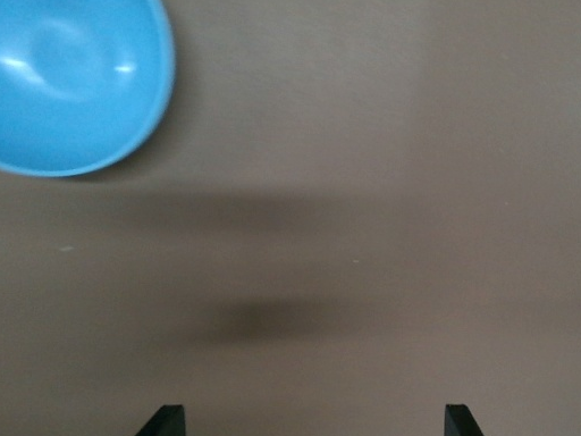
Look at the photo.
To be aimed dead at the blue bowl near x=76, y=44, I should move in my camera view up.
The lateral offset of the blue bowl near x=76, y=44 from the gripper fingertips is 5.9 in to the left.
